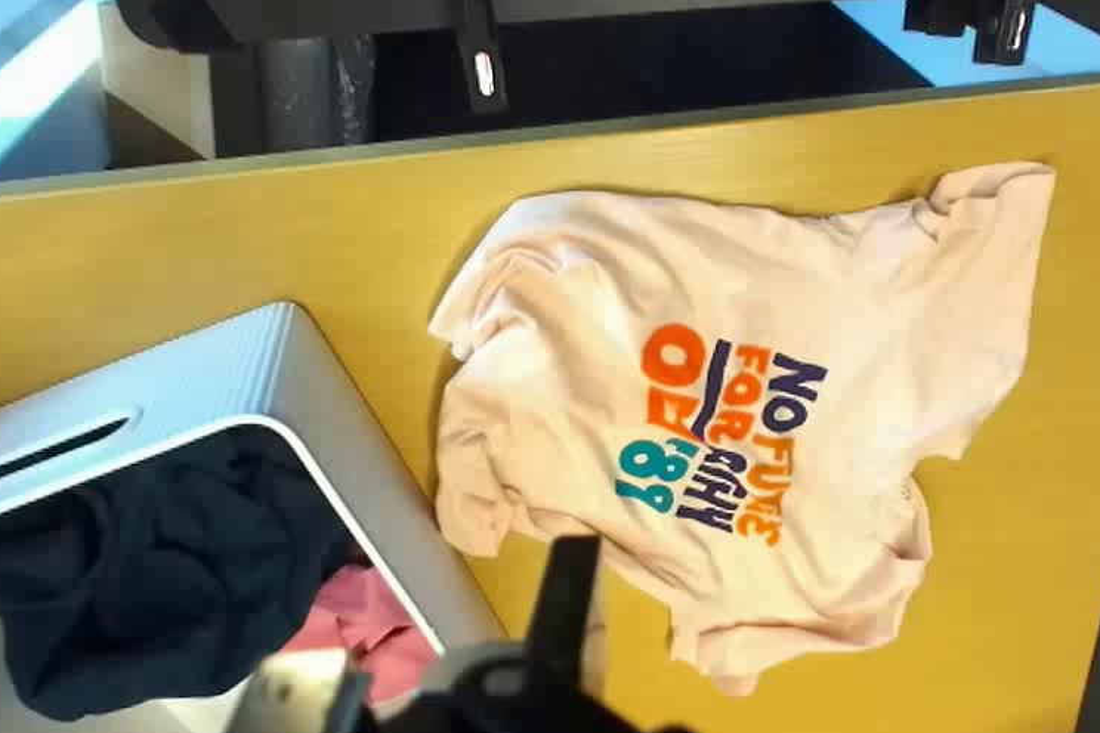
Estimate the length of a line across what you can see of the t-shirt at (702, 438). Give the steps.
Real size ~ 40.8 cm
Opposite edges: (437, 456), (982, 420)
Apparent size = sqrt((982 - 437)**2 + (456 - 420)**2) = 546 px
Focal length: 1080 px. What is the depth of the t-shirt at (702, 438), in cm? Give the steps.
Depth = focal length * real size / apparent size = 1080 * 40.8 / 546 = 80.7 cm
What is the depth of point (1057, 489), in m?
0.913
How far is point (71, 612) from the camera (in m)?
0.687
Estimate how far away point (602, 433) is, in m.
0.789
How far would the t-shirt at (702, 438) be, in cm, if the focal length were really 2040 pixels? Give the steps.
Depth = focal length * real size / apparent size = 2040 * 40.8 / 546 = 152.4 cm
